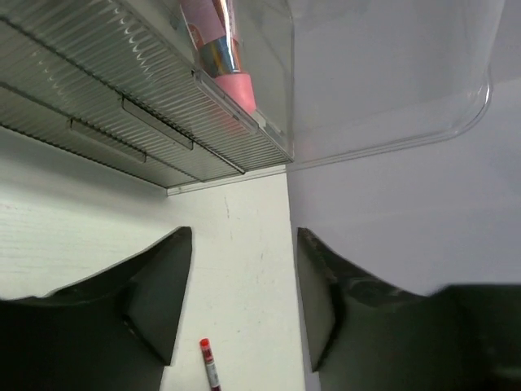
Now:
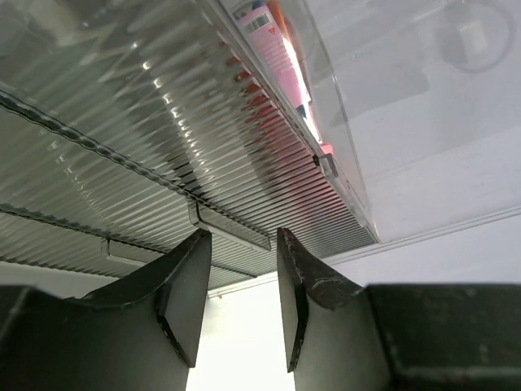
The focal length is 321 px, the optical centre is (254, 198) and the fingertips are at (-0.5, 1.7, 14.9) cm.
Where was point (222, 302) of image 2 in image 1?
[184, 199]
